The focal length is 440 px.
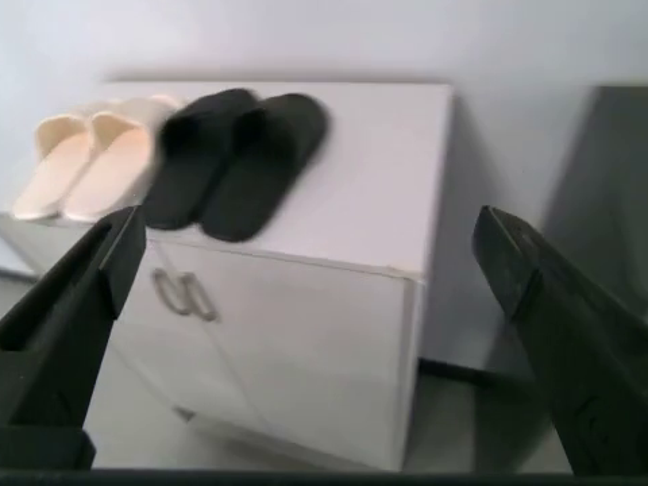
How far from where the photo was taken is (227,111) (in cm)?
47.6

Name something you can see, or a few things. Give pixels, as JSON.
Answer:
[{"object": "cabinet", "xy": [394, 176]}]

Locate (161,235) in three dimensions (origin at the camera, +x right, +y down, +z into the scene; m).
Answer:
(-0.160, -0.007, 0.421)

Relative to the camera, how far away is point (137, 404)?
981 mm

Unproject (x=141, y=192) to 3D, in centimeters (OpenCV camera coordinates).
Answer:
(-19.5, -5.4, 45.3)

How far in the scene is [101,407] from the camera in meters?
0.990

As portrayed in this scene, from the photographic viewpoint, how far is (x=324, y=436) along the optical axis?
31.62 inches

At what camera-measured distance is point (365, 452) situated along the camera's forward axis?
32.65 inches

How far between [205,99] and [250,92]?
5.3 cm

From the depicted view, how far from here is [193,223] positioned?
43.2 centimetres

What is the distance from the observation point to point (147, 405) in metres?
0.977

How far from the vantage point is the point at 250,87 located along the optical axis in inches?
21.33
